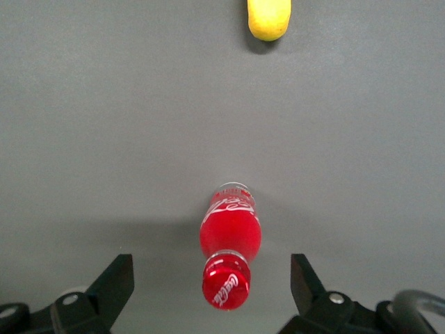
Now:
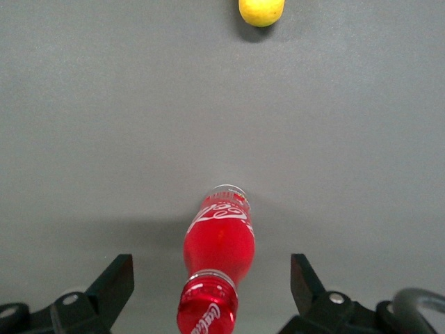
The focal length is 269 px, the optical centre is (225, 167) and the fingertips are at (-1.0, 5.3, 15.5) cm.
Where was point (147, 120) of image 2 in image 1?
[161, 123]
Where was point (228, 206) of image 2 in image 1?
[238, 200]
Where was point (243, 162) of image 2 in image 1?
[248, 162]
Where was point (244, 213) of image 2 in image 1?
[251, 207]
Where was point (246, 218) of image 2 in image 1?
[253, 211]
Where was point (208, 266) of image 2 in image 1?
[225, 247]
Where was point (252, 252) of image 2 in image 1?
[259, 240]
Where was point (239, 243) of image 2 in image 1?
[249, 231]
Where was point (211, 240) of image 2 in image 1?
[225, 227]
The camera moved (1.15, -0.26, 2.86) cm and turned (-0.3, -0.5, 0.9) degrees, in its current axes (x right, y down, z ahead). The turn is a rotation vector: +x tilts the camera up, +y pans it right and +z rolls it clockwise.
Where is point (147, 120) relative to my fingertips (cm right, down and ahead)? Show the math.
Same point in image 1: (161, 123)
Lens distortion: small
Corrected for the turn = (161, 123) rotated by (0.3, 0.5, -0.9) degrees = (163, 123)
Disparity in x = 163 - 147 = 16 px
Pixels from centre = 163 - 225 = -62 px
Depth = (focal length * move right - pixels from centre * move ahead) / disparity = (269 * 1.15 - (-62) * 2.86) / 16 = (309.35 - (-177.32)) / 16 = 486.67 / 16 = 30.4 cm
Right of the camera = (x - centre x) * depth / focal length = (147 - 225) * 30.4 / 269 = -8.8 cm
Down from the camera = (y - centre y) * depth / focal length = (120 - 167) * 30.4 / 269 = -5.3 cm
From the fingertips = (right, down, depth) - fingertips = (-8.8, -5.3, 30.4) - (-1.0, 5.3, 15.5) = (-7.8, -10.6, 14.9) cm
If I closed now, would that point be between the fingertips? no
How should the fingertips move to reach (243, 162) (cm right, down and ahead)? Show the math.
Same point in image 1: (248, 162)
Lens distortion: small
Corrected for the turn = (248, 162) rotated by (0.3, 0.5, -0.9) degrees = (250, 160)
Disparity in x = 250 - 243 = 7 px, too small to triangulate
Estimated depth ~ 29.8 cm
Right of the camera = (x - centre x) * depth / focal length = (243 - 225) * 29.8 / 269 = 2.0 cm
Down from the camera = (y - centre y) * depth / focal length = (162 - 167) * 29.8 / 269 = -0.6 cm
From the fingertips = (right, down, depth) - fingertips = (2.0, -0.6, 29.8) - (-1.0, 5.3, 15.5) = (3.0, -5.9, 14.3) cm
If I closed now, would that point be between the fingertips? no
